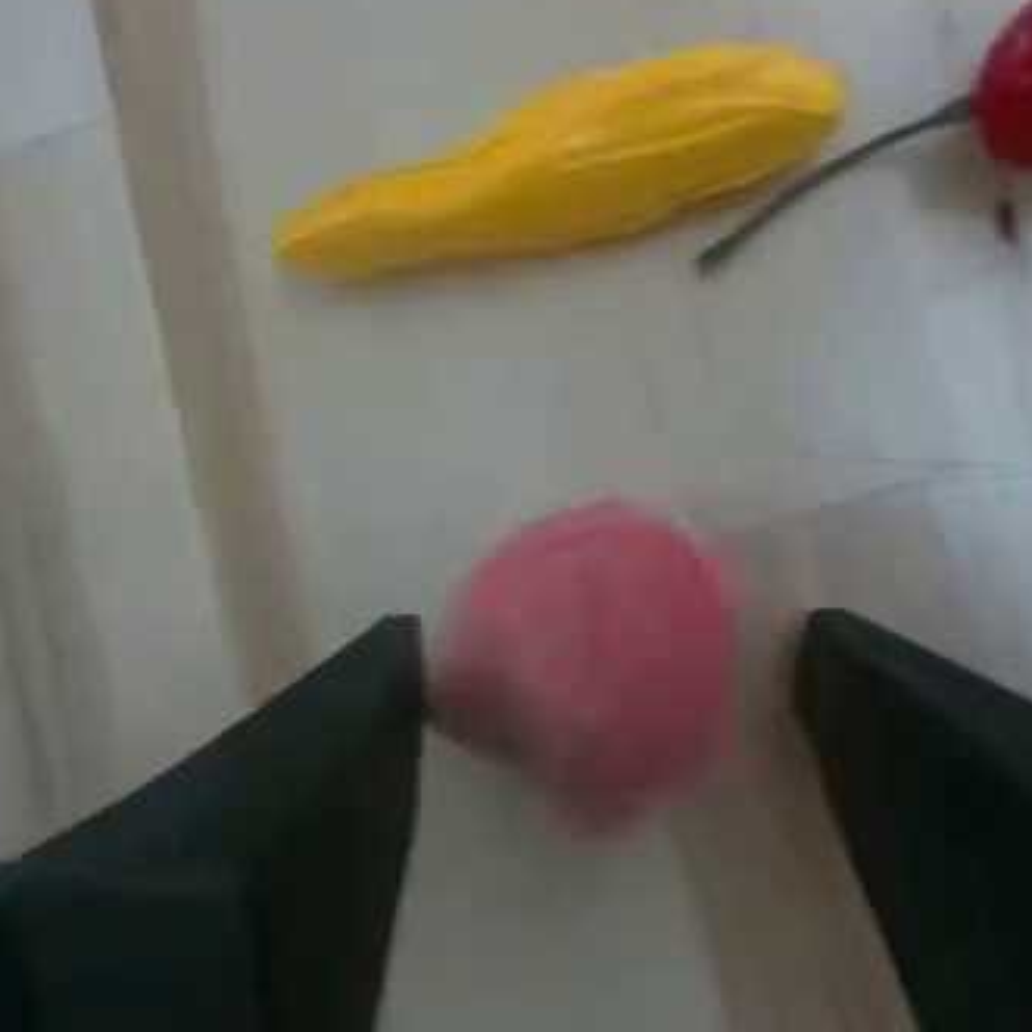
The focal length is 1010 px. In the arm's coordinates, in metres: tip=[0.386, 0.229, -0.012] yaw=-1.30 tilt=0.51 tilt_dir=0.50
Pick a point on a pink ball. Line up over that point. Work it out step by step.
Pink ball: at (587, 653)
Going straight down, the gripper lands at: (622, 648)
Offset right in the image ≈ -0.002 m
Offset up in the image ≈ 0.000 m
Image right, in the arm's axes = (cos(yaw), sin(yaw)) = (cos(-1.30), sin(-1.30)) = (0.267, -0.964)
Image up, in the arm's axes = (-sin(yaw), cos(yaw)) = (0.964, 0.267)
Move = offset right × image right + offset up × image up = -0.002 × (0.267, -0.964) + 0.000 × (0.964, 0.267) = (-0.001, 0.002) m
Goal = tip + move = (0.386, 0.229) + (-0.001, 0.002) = (0.385, 0.231) m
Length of the move = √((-0.001)² + 0.002²) = 0.002 m
Lined up before moving (within 0.02 m)? 0.002 < 0.02, so yes
